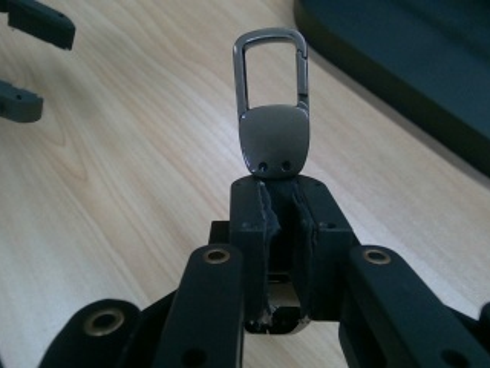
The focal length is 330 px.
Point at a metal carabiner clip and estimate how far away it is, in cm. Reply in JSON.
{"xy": [273, 124], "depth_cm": 7.9}
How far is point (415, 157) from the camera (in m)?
0.227
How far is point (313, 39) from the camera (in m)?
0.264
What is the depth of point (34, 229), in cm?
23.0
